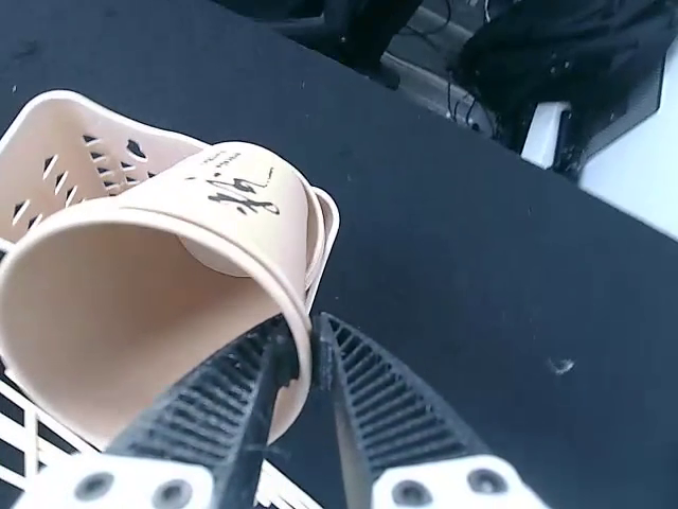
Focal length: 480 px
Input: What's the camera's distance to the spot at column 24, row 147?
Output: 21.0 cm.
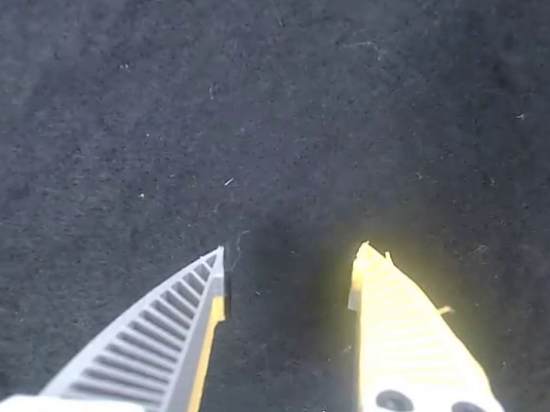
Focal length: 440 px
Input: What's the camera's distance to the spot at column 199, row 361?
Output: 9.0 cm.
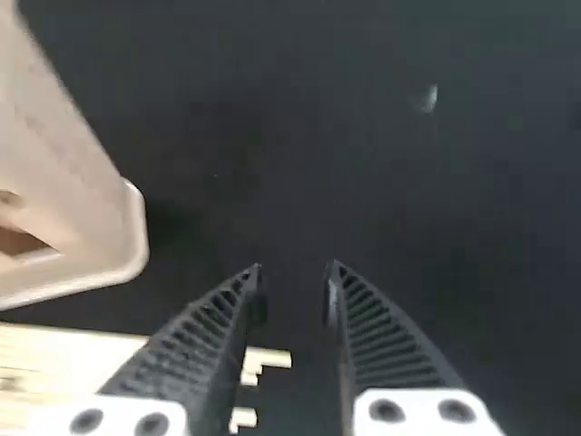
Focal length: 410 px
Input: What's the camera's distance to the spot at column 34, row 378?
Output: 23.3 cm.
